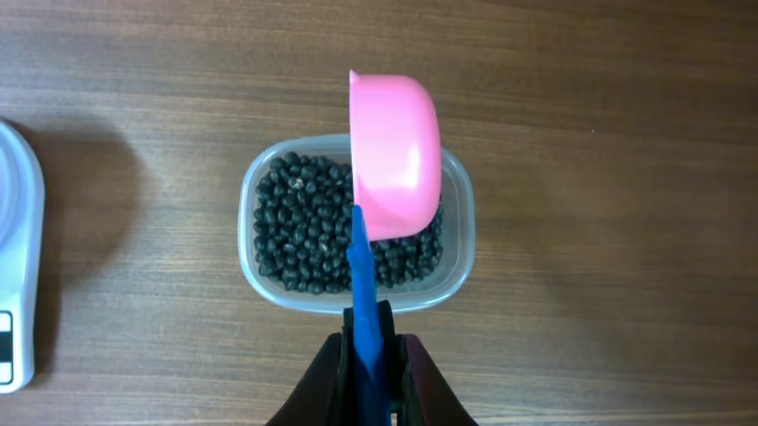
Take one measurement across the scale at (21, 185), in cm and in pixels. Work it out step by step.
True size ≈ 19.1 cm
Edge pixels: (22, 137), (22, 386)
Size in the image = 386 - 137 = 249 px
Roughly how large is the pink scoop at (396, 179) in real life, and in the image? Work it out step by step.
True size ≈ 6.2 cm
Edge pixels: (392, 76), (399, 237)
Size in the image = sqrt((399 - 392)^2 + (237 - 76)^2) = 161 px
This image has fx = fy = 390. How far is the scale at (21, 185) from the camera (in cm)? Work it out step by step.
Depth = focal length * true size / size in the image = 390 * 19.1 / 249 = 29.9 cm
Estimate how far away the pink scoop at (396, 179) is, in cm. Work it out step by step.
Depth = focal length * true size / size in the image = 390 * 6.2 / 161 = 15.0 cm
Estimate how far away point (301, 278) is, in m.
0.259
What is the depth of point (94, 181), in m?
0.320
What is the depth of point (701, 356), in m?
0.344
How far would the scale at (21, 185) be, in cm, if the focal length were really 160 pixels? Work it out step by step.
Depth = focal length * true size / size in the image = 160 * 19.1 / 249 = 12.3 cm
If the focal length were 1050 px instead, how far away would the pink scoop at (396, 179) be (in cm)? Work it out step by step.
Depth = focal length * true size / size in the image = 1050 * 6.2 / 161 = 40.4 cm
